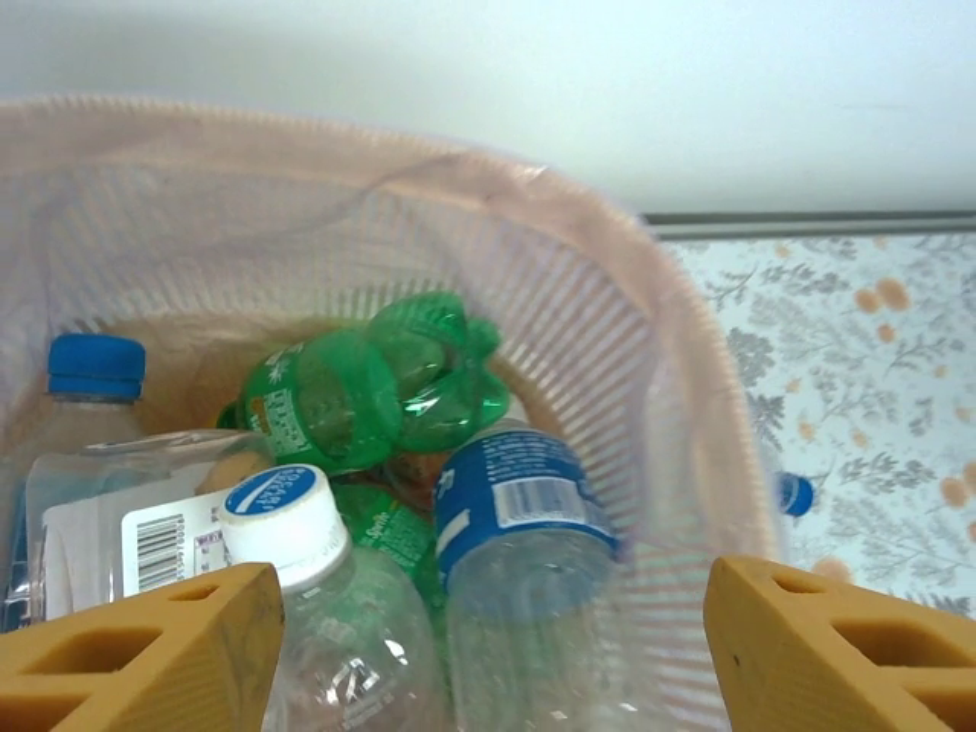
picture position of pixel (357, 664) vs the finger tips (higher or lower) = lower
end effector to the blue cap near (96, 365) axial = 127 mm
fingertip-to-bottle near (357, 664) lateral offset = left 37 mm
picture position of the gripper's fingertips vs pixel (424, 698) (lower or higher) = higher
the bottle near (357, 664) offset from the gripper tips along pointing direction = 46 mm
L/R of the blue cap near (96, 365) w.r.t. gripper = left
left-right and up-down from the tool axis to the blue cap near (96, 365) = left 145 mm; down 22 mm
